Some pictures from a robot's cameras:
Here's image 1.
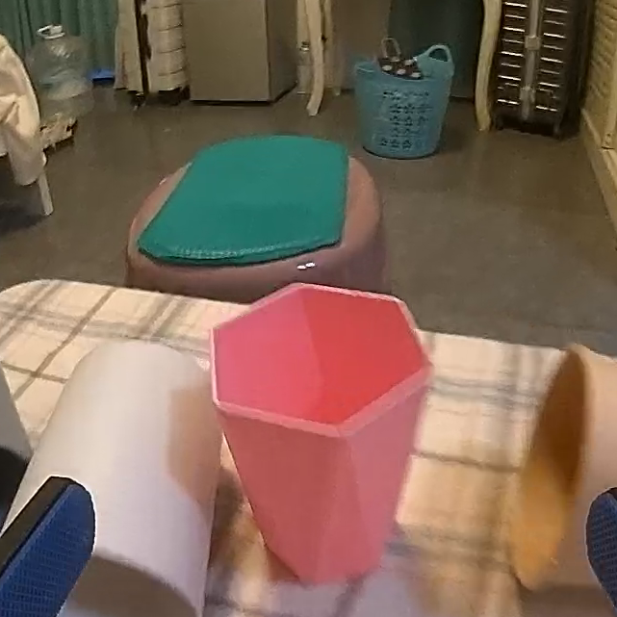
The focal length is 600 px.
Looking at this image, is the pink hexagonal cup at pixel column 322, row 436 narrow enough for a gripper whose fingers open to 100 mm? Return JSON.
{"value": true}

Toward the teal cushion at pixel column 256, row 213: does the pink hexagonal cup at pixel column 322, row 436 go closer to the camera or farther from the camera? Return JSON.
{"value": "farther"}

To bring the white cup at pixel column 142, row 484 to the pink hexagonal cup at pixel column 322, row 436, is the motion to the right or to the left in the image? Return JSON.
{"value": "right"}

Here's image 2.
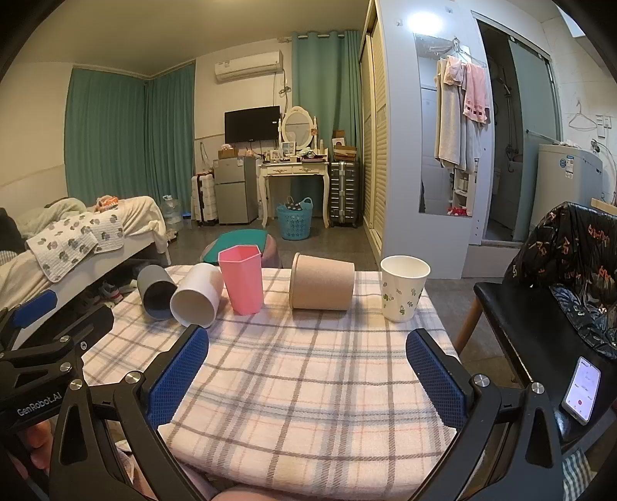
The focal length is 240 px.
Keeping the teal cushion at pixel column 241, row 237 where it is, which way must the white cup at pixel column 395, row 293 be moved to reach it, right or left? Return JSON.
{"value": "left"}

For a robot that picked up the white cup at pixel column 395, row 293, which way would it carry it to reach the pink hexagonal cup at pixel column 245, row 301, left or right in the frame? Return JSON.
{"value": "left"}

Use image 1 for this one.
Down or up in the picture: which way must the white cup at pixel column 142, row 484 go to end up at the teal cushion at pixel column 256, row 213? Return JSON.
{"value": "up"}

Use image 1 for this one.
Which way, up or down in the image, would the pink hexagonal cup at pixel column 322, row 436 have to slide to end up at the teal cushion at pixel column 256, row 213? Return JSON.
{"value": "up"}

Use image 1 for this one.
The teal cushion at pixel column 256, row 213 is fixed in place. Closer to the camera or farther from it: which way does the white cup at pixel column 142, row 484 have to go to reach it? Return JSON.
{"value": "farther"}

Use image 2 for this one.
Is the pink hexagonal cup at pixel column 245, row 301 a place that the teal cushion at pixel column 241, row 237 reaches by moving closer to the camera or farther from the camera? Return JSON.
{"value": "closer"}

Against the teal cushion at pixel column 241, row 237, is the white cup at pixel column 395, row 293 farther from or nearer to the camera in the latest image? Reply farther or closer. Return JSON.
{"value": "closer"}

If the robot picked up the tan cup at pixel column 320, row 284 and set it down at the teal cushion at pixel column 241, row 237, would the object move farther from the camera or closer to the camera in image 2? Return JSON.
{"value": "farther"}

